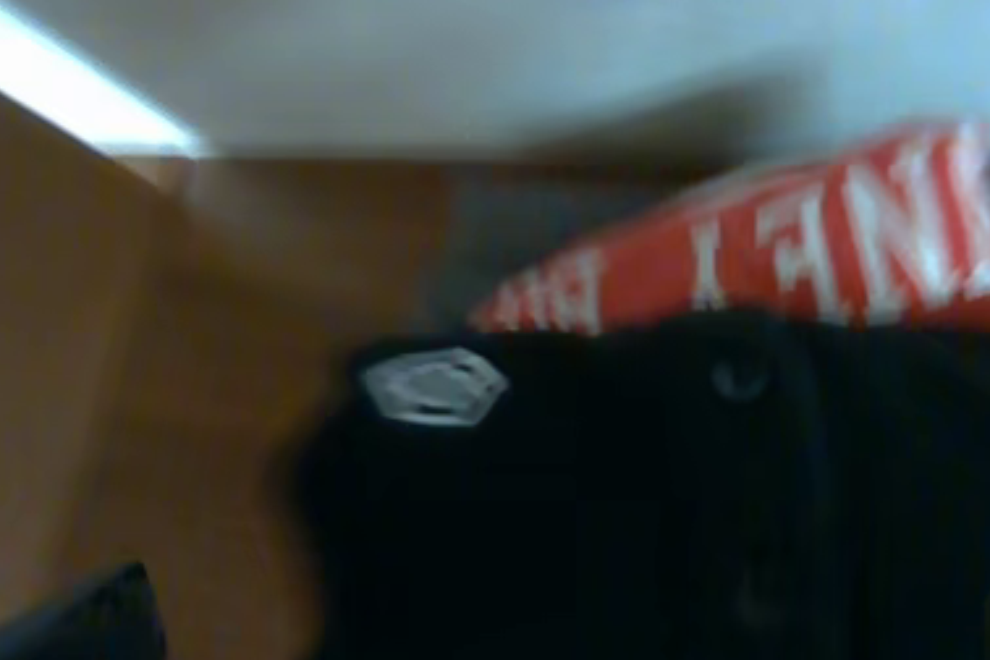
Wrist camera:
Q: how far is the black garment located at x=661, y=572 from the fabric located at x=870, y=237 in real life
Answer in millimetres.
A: 99mm
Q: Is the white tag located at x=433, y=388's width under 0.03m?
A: yes
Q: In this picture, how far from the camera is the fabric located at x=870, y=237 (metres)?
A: 0.210m
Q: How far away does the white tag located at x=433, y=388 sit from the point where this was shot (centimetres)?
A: 19.0cm
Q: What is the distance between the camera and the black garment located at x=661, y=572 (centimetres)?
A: 16.5cm
